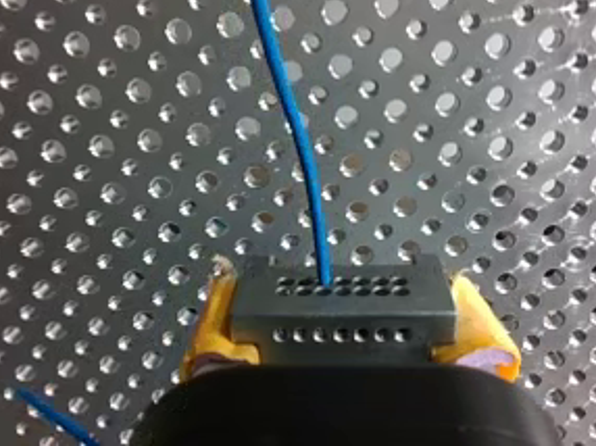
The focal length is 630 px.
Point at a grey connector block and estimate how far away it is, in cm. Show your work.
Pixel: (374, 319)
Edge pixels: (232, 310), (455, 310)
Apparent span = 455 - 232 = 223 px
Actual span ~ 4.1 cm
Distance from the camera = focal length * actual span / apparent span = 630 * 4.1 / 223 = 11.6 cm
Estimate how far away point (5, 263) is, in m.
0.273
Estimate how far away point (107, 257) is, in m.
0.274
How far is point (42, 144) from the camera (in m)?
0.256
